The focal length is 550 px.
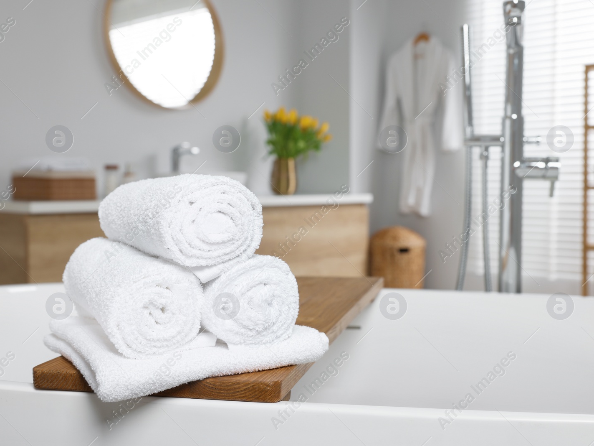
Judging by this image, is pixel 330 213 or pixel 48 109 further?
pixel 330 213

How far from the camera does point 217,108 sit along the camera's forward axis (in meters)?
2.68

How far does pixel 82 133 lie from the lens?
2.12 m

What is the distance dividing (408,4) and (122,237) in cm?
317

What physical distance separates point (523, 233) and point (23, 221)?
2.63 m

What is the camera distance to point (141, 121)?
2354mm

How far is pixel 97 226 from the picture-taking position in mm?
1695

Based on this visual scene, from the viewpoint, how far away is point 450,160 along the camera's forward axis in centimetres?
328

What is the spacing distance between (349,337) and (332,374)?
0.08m

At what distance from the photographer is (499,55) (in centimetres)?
315

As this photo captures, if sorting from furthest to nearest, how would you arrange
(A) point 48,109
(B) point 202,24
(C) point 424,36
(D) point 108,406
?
(C) point 424,36 → (B) point 202,24 → (A) point 48,109 → (D) point 108,406

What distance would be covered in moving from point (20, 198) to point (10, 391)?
1.37 metres

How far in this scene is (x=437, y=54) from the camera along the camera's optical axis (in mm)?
3159

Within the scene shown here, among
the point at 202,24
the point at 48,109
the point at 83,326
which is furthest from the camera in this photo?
the point at 202,24

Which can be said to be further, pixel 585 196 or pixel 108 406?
pixel 585 196

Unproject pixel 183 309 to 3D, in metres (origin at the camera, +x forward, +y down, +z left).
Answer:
(0.59, 0.09, 0.12)

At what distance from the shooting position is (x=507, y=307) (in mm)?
1121

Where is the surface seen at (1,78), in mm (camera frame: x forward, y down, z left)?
(1882, -487, 996)

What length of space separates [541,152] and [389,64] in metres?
1.03

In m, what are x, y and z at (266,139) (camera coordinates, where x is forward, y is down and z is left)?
(2.84, -0.43, 0.15)

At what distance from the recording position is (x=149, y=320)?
0.57m

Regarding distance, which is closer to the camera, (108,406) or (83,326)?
(108,406)

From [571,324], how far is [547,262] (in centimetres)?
215
